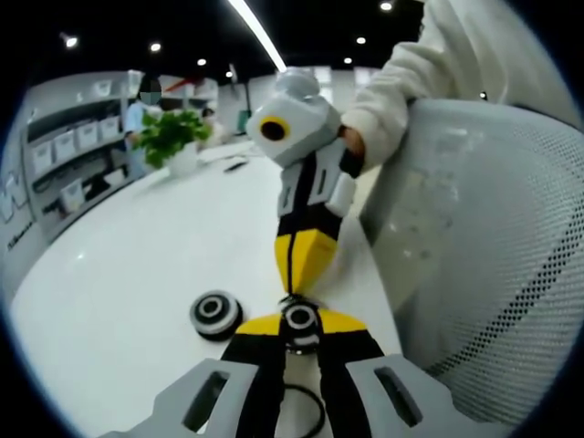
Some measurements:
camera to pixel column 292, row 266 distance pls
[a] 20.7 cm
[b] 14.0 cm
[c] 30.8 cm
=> b
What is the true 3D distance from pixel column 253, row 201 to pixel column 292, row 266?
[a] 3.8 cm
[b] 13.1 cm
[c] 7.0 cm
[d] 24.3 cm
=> d
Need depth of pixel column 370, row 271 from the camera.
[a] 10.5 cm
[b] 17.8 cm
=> b
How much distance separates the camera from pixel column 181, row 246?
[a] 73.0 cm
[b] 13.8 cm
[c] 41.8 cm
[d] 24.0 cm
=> d
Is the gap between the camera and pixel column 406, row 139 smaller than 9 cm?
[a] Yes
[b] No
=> b
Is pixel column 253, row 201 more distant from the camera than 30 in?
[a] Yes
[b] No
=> b
